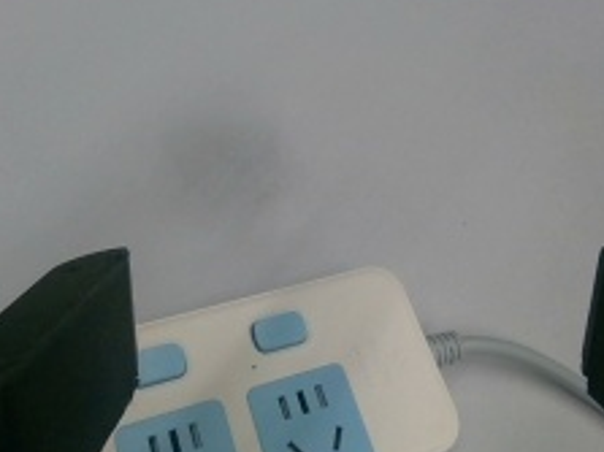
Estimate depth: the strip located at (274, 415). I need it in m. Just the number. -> 0.186
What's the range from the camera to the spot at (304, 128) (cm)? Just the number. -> 28.1
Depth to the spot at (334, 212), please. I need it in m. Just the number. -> 0.262
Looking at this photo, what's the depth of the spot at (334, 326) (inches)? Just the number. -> 8.1
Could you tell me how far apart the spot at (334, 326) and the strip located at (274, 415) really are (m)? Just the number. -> 0.037
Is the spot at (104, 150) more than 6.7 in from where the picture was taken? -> Yes.
